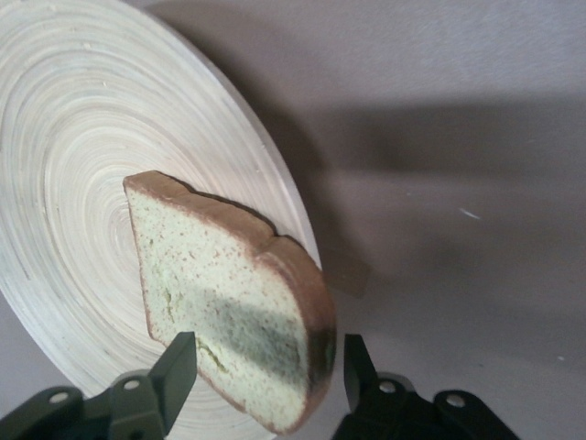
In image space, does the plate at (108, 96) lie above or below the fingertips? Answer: In the picture, the plate at (108, 96) is above the fingertips.
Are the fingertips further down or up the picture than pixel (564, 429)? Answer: The fingertips are further up in the picture.
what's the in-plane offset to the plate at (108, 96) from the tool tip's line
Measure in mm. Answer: In the wrist camera view, aligning the jaws with the plate takes a move of 91 mm to the left and 124 mm up.
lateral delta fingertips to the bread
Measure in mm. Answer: The horizontal offset in the image from the tool tip to the bread is 17 mm to the left.
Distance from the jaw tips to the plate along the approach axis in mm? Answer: Ignoring sideways offset, the plate is ahead of the fingertips along the gripper's axis by 44 mm.
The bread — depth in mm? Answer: The photo places the bread at a depth of 160 mm.
